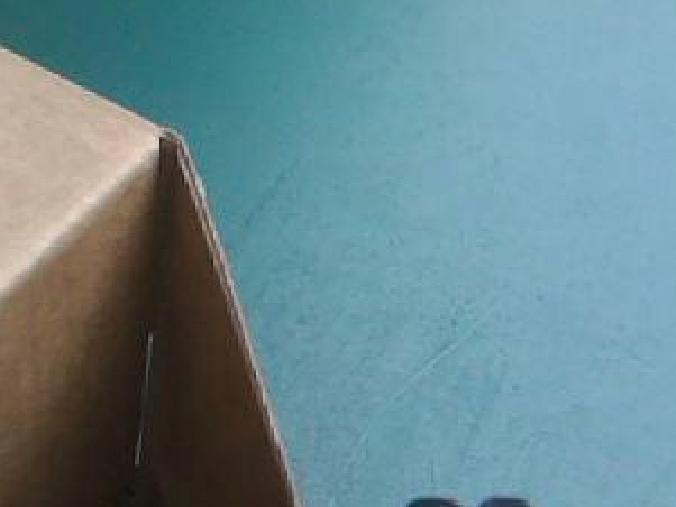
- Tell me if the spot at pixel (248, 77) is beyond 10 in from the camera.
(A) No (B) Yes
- B
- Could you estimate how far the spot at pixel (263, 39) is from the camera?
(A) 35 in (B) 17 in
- B
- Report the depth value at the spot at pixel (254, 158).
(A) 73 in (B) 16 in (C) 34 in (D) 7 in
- B
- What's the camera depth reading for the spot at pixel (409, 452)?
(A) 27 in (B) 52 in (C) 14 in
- C
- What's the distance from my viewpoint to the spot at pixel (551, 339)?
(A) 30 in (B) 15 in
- B
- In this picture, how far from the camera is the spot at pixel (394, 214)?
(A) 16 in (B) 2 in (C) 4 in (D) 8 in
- A
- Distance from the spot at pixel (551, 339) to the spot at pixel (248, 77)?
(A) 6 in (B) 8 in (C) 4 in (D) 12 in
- A
